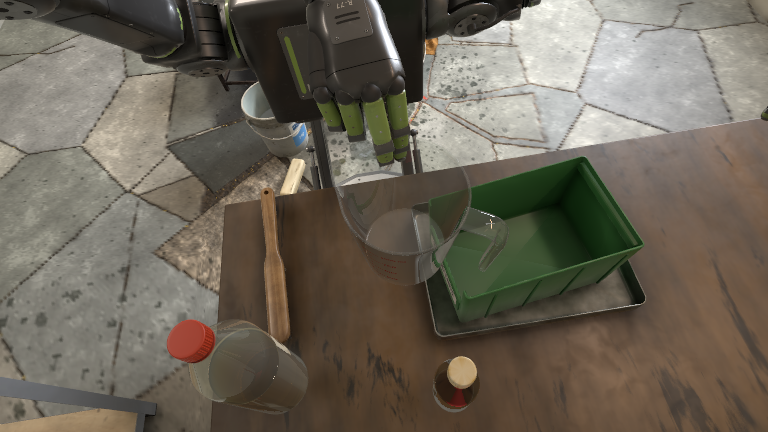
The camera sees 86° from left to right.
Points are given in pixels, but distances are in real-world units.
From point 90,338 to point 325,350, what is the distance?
4.706 ft

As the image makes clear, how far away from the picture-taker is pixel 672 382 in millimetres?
549

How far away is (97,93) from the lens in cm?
225.1

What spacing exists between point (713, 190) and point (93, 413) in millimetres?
1764

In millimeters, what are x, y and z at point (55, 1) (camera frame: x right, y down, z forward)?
(-313, -204, 393)

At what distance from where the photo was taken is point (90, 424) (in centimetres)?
132.4

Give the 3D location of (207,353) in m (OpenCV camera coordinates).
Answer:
(-0.157, 0.122, 0.367)

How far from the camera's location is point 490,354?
586mm

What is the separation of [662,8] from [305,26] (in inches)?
94.87

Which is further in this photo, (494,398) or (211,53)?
(211,53)

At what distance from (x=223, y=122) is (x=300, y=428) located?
1820 millimetres

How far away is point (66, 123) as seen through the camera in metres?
2.156

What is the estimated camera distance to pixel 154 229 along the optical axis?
1.787 meters

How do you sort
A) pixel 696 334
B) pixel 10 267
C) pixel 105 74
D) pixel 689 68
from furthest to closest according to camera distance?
pixel 105 74
pixel 689 68
pixel 10 267
pixel 696 334

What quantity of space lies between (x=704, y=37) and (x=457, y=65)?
1.240 metres

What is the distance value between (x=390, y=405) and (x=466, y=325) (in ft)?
0.509

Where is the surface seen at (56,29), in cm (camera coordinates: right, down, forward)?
(-204.4, -116.4, 257.7)

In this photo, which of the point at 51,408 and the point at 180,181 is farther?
the point at 180,181

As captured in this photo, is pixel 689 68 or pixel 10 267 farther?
pixel 689 68

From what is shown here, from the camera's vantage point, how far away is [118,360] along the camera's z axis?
1.519m

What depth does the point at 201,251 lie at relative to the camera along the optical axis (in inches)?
67.56

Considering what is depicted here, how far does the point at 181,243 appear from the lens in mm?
1742

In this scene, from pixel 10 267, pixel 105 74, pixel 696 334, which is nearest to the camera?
pixel 696 334
